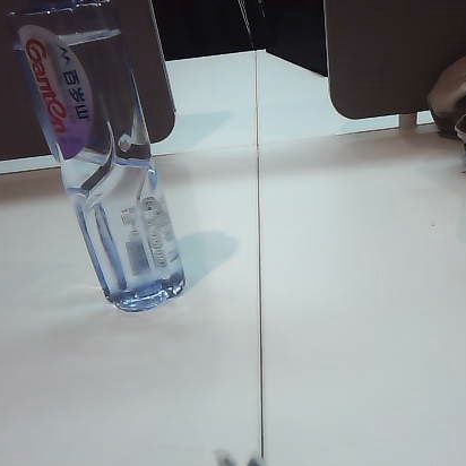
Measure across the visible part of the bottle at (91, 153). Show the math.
Real size ≈ 5.6 cm
Edges: (60, 162), (148, 138)
Size in the image = √((148 − 60)² + (162 − 138)²) = 91 px
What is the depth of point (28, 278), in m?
0.441
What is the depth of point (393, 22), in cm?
58.5
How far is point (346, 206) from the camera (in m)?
0.498
